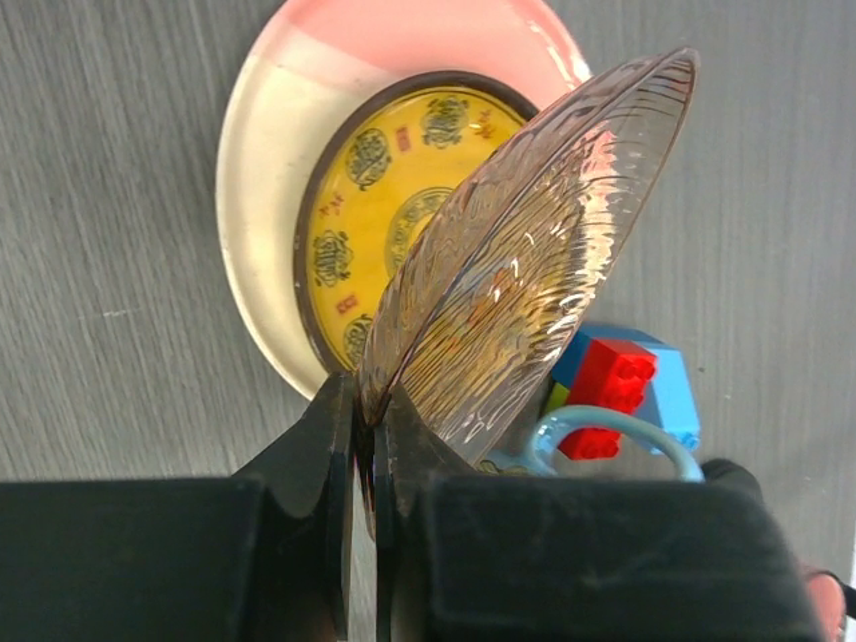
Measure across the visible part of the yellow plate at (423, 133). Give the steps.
Real size ≈ 12.1 cm
Opposite edges: (300, 313), (471, 73)
Size in pixels = √((471 − 300)² + (313 − 73)²) = 295 px
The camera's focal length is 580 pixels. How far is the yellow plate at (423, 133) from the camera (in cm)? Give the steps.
Distance = focal length × real size / size in pixels = 580 × 12.1 / 295 = 23.8 cm
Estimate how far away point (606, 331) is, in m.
0.326
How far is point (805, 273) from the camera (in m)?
0.441
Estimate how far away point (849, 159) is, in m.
0.444
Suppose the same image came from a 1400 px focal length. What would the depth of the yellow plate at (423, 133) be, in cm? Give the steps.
Distance = focal length × real size / size in pixels = 1400 × 12.1 / 295 = 57.4 cm
